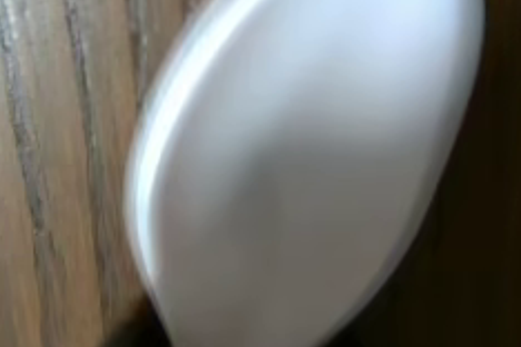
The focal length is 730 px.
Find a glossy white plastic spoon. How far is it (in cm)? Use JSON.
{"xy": [315, 81], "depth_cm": 7.5}
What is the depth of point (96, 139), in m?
0.086
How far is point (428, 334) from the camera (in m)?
0.095
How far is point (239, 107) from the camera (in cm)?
7.6
